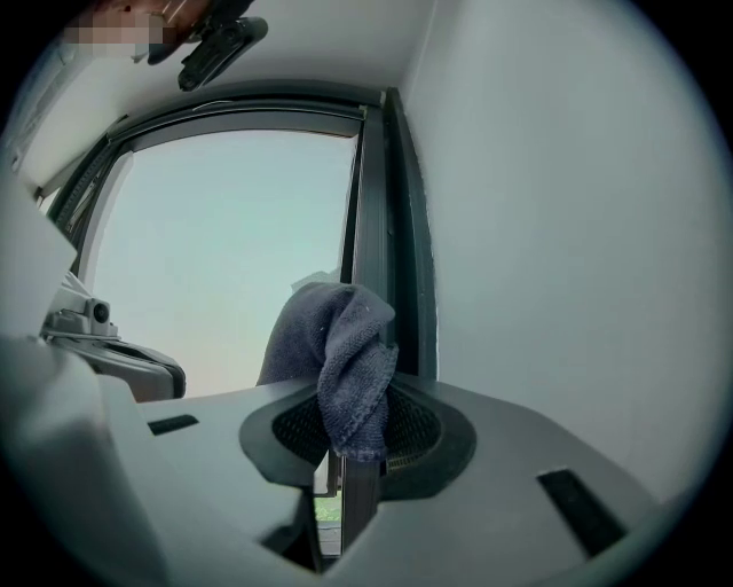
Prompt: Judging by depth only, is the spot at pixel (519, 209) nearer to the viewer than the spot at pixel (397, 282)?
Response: Yes

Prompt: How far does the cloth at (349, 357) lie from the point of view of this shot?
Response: 3.1 inches

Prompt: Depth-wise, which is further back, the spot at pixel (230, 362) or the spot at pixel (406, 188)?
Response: The spot at pixel (230, 362)

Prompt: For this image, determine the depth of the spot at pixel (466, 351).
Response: 3.9 inches

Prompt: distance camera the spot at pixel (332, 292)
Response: 4.0 inches

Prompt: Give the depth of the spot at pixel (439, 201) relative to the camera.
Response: 5.6 inches

